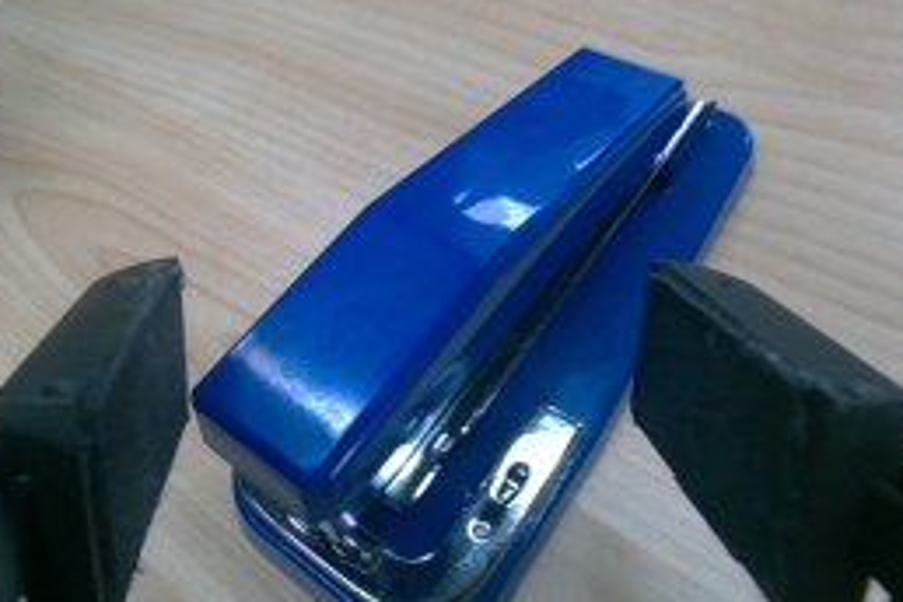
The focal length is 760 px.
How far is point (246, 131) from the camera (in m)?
0.214
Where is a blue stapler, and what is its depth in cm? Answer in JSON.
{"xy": [407, 404], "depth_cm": 10.7}
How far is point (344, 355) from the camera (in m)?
0.108
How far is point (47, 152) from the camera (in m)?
0.227
